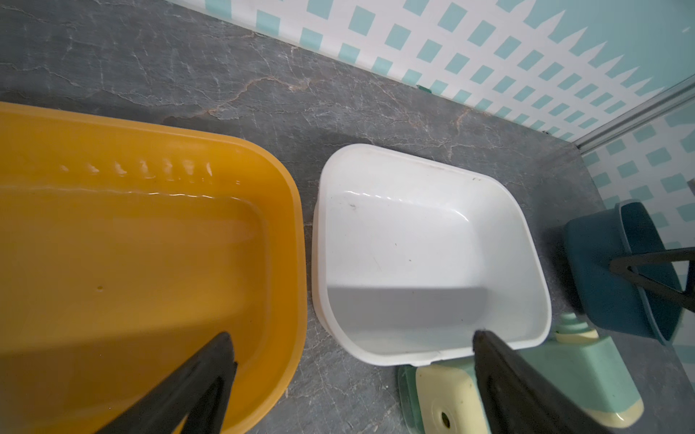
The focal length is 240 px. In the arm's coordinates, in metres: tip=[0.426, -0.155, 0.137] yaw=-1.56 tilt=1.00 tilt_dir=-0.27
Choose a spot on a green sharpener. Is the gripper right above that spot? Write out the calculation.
Green sharpener: pixel (443, 394)
Where the gripper would land: (308, 346)
Offset right in the picture ≈ 0.097 m
Offset up in the picture ≈ -0.029 m
Picture right, in the arm's axes = (cos(yaw), sin(yaw)) = (cos(-1.56), sin(-1.56)) = (0.011, -1.000)
Picture up, in the arm's axes = (-sin(yaw), cos(yaw)) = (1.000, 0.011)
Move = offset right · picture right + offset up · picture up = 0.097 · (0.011, -1.000) + (-0.029) · (1.000, 0.011) = (-0.028, -0.097) m
Target = tip + move = (0.426, -0.155) + (-0.028, -0.097) = (0.398, -0.252) m
Length of the move = √((-0.028)² + (-0.097)²) = 0.101 m
Lined up (within 0.02 m)? 0.101 ≥ 0.02, so no
